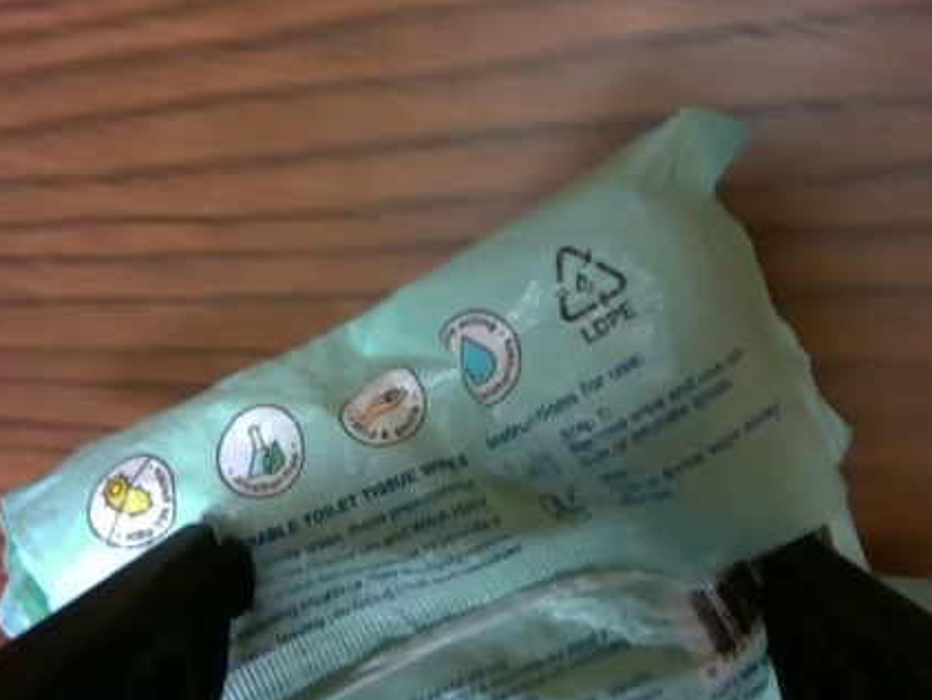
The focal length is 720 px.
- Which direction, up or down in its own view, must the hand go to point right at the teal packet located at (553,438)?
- Up.
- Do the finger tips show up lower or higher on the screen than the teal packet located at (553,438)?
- Lower.
